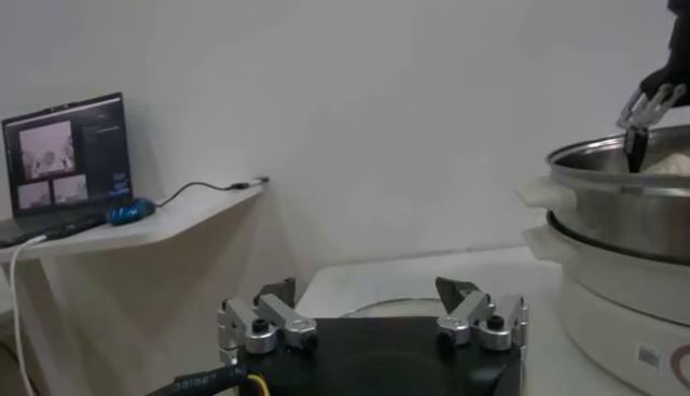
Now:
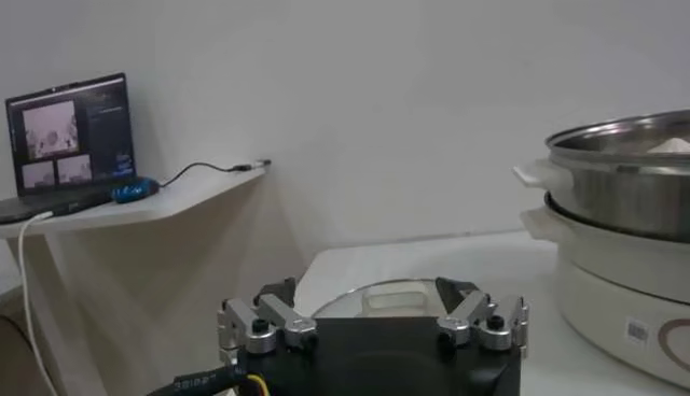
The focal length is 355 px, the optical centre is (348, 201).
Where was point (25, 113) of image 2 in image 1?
[21, 134]
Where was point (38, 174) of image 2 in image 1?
[34, 195]
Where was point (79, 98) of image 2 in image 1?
[76, 118]
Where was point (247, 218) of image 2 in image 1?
[245, 237]
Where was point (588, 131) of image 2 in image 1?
[589, 147]
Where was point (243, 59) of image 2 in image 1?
[240, 78]
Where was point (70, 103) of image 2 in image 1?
[67, 123]
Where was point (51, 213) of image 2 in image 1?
[44, 237]
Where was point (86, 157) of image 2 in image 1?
[82, 177]
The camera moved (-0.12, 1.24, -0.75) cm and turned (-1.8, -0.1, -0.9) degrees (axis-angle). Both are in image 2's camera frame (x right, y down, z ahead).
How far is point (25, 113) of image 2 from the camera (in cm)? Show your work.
In image 1: (21, 134)
Lens distortion: small
Without the rotation = (21, 134) rotated by (1.8, 0.1, 0.9) degrees = (21, 117)
Parallax in x = 21 - 25 = -4 px, too small to triangulate
Depth by eye ≈ 86.1 cm
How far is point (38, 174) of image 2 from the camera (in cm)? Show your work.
In image 1: (34, 195)
Lens distortion: small
Without the rotation = (34, 195) rotated by (1.8, 0.1, 0.9) degrees = (35, 179)
Parallax in y = 179 - 174 = 5 px, too small to triangulate
Depth by eye ≈ 85.3 cm
